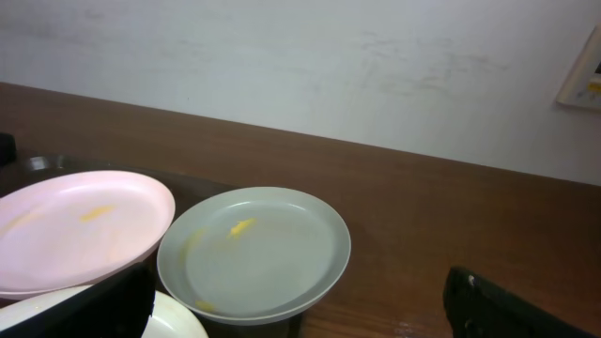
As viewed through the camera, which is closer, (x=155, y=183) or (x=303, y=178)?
(x=155, y=183)

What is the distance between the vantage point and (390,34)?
52.3 centimetres

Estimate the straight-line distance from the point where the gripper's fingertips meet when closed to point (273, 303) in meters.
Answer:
0.20

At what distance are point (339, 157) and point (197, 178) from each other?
10.00 inches

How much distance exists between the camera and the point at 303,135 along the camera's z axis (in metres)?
0.63

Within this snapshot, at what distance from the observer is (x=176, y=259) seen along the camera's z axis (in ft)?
0.97

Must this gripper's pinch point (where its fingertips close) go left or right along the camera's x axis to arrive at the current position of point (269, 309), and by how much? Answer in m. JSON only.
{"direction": "left", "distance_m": 0.025}

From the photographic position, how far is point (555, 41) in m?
0.49

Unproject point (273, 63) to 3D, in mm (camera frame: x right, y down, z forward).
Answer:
(-46, -199, 581)

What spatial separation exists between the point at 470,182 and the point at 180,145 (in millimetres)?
514

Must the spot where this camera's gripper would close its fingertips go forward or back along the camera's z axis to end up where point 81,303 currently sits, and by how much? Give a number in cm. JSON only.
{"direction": "back", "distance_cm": 2.9}

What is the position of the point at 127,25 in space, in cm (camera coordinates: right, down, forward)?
(-33.4, -27.9, 59.2)

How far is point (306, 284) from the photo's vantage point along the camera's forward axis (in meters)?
0.29

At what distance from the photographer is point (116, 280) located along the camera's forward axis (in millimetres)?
78

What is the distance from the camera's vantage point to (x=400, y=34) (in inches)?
20.50

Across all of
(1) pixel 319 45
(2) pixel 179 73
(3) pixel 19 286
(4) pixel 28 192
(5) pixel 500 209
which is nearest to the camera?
(3) pixel 19 286

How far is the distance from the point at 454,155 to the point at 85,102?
780 millimetres

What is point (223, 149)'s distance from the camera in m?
0.54

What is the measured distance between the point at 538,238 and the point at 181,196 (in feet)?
1.59

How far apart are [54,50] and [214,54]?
360 millimetres

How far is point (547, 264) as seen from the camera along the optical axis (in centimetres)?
36.8

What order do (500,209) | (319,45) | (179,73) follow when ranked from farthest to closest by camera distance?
(179,73)
(319,45)
(500,209)

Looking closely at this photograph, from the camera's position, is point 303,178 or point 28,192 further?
point 303,178

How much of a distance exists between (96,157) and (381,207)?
1.434 feet

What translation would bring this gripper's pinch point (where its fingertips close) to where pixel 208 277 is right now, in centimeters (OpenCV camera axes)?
(-8.6, 7.0, 19.7)

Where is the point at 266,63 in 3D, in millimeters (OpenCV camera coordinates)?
(-60, -200, 583)

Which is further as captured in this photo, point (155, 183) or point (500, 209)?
point (500, 209)
